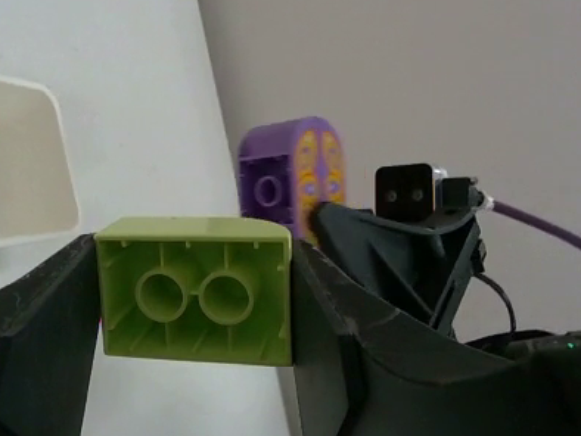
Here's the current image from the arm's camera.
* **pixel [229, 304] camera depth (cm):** 13.3
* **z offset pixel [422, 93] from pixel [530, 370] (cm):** 73.1
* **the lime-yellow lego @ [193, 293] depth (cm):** 13.2
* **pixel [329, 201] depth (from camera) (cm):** 25.8
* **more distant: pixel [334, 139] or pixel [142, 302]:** pixel [334, 139]
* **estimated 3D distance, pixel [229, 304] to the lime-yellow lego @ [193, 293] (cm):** 0.8
